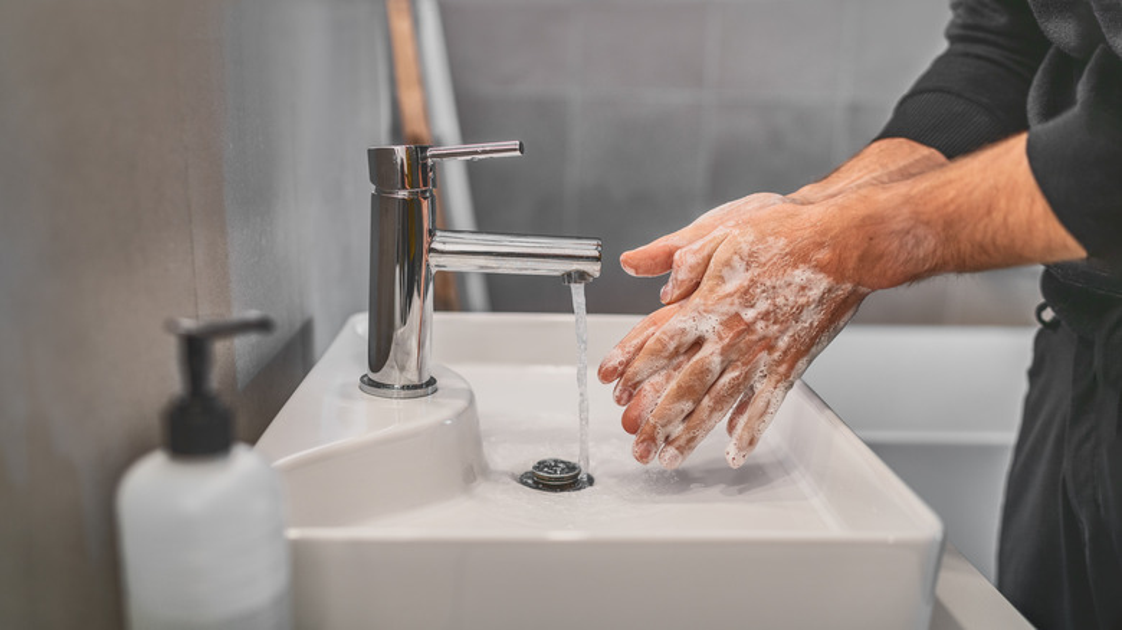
Let me know the depth of the black pump nozzle.
~505 millimetres.
Along the viewing direction, how far away is the chrome faucet?
~797 millimetres.
What's the distance from my viewpoint to point column 967, row 10?
~1053 millimetres.
